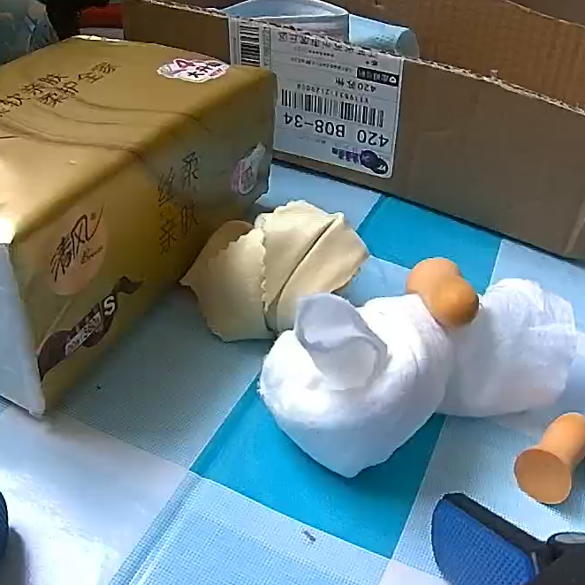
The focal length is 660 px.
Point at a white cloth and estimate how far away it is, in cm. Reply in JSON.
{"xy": [350, 381], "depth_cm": 14.7}
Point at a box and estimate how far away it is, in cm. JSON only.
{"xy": [512, 126], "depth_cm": 22.0}
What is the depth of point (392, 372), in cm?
14.5
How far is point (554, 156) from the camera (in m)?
0.218
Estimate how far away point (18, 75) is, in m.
0.207
